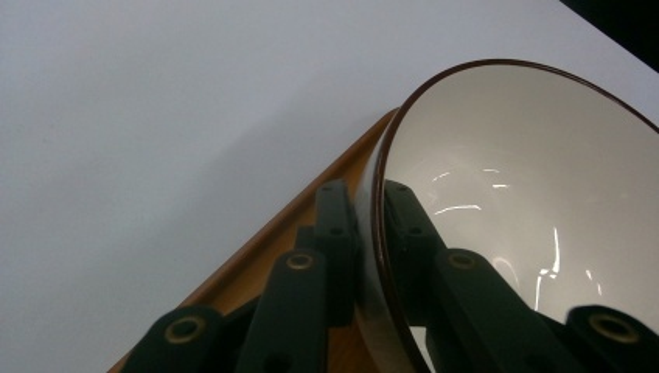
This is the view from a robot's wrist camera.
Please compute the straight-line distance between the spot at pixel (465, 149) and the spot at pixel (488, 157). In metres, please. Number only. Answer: 0.011
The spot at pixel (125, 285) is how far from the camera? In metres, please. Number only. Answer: 0.108
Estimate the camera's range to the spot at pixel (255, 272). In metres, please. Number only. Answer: 0.116
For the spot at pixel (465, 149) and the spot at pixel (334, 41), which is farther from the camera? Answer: spot at pixel (334, 41)
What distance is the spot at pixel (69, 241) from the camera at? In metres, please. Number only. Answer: 0.109
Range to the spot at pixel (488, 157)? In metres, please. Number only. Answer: 0.126
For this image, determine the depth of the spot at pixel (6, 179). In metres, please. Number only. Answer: 0.111
